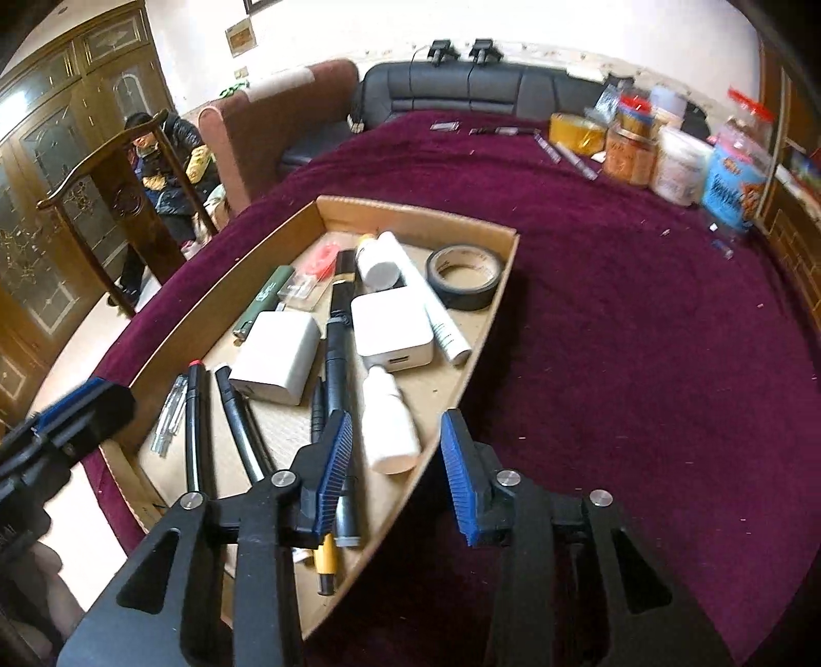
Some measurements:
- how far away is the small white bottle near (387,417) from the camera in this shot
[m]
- 0.154 m
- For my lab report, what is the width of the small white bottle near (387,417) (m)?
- 0.027 m
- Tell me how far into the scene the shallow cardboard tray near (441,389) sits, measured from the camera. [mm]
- 186 mm
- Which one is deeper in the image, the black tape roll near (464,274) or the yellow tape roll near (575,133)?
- the yellow tape roll
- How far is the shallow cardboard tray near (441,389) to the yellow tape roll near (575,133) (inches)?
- 19.9 in
